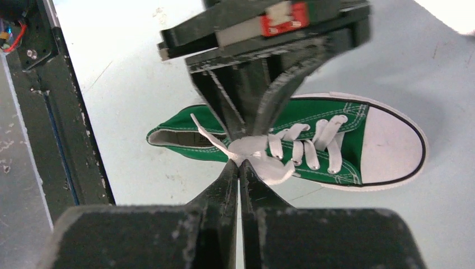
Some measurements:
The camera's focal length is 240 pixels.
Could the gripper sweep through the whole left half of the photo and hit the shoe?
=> no
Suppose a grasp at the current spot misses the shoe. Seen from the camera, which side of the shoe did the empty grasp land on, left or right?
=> left
